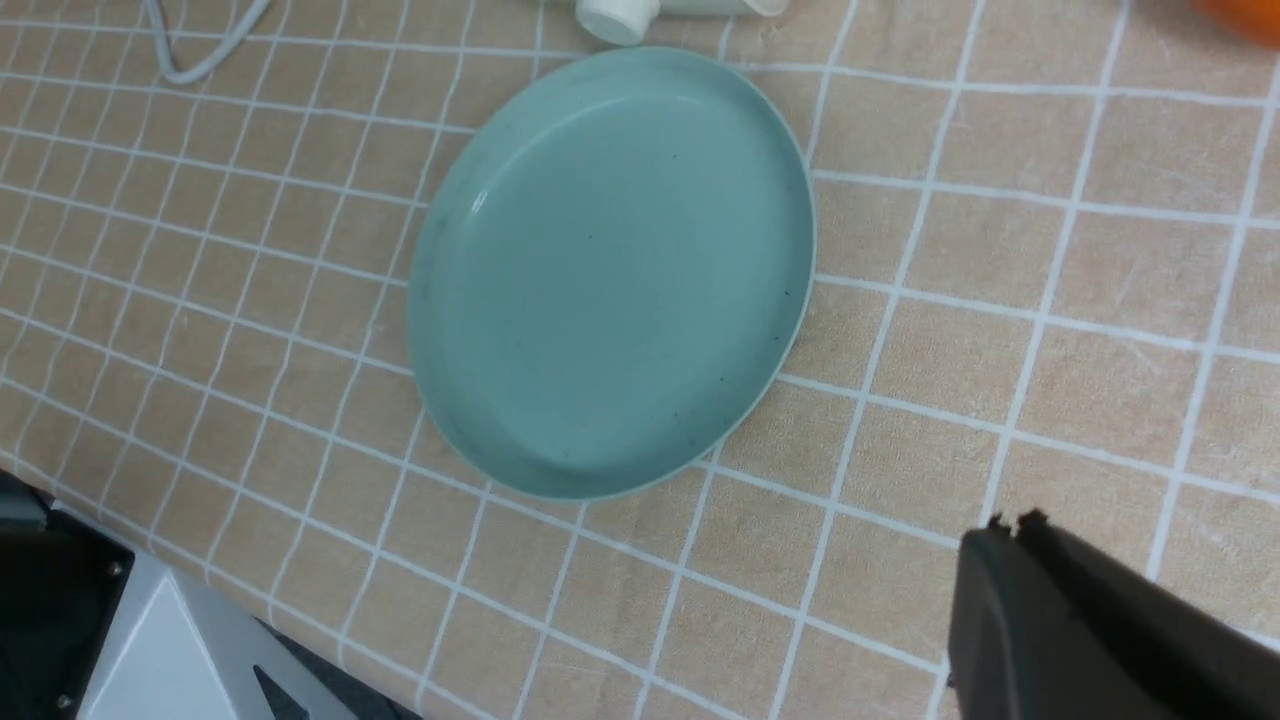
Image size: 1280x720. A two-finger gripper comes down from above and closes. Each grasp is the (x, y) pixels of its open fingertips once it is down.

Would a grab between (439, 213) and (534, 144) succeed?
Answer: No

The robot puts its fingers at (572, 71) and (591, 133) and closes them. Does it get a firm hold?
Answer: Yes

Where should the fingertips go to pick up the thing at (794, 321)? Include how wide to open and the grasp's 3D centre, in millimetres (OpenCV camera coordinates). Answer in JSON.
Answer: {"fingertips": [[571, 49], [594, 155]], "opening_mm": 57, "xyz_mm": [-34, -121, 400]}

